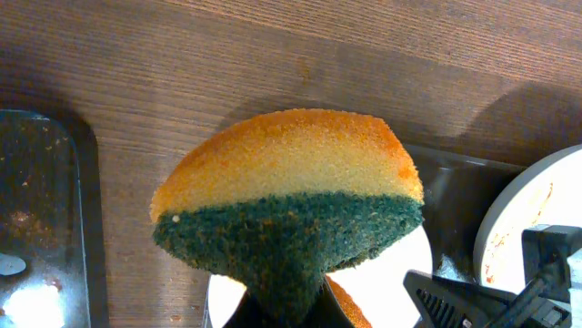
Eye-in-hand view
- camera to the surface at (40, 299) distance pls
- Around 224 millimeters
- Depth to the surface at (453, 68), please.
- Around 241 millimeters
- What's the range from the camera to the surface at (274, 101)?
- Around 223 millimeters
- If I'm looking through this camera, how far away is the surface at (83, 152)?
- Around 208 millimeters
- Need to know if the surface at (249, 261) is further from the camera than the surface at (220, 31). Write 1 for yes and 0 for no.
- 0
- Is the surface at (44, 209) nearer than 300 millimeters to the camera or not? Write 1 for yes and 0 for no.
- 1
